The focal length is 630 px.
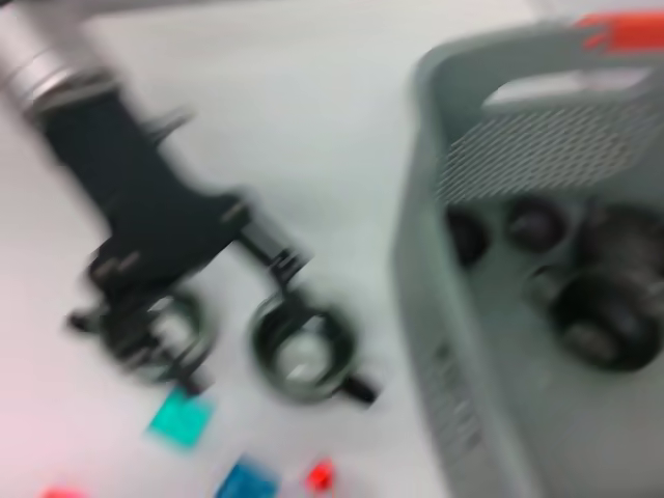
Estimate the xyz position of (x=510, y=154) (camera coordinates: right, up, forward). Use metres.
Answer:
(0.124, 0.070, 0.452)

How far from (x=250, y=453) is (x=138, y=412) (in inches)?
3.22

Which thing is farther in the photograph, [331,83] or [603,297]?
[331,83]

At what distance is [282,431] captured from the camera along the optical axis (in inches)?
16.89

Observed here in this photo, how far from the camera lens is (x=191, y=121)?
549mm

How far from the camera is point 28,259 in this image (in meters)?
0.477

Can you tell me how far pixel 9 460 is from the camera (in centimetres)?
41.1

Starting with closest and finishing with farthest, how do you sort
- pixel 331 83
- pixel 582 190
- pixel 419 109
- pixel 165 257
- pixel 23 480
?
pixel 165 257 → pixel 419 109 → pixel 23 480 → pixel 582 190 → pixel 331 83

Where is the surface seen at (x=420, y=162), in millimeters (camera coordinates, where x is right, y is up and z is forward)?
(43, 46, 324)

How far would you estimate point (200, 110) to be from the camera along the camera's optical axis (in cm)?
55.5

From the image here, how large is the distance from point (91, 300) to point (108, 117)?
0.723 ft

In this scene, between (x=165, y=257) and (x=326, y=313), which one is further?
(x=326, y=313)

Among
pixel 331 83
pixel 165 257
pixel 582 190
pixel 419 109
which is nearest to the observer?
pixel 165 257

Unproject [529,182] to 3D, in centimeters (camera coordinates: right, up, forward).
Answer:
(14.8, 5.4, 49.0)

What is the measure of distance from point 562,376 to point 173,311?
286 mm

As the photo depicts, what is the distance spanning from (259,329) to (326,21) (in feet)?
1.125

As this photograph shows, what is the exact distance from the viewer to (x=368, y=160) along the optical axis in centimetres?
54.2

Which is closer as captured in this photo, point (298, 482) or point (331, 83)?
point (298, 482)

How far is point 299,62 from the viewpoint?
0.591 metres

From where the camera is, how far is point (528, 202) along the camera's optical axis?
1.646 ft

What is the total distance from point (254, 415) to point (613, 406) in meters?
0.252

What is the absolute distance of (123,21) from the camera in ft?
1.968

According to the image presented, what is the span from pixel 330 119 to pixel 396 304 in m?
0.187
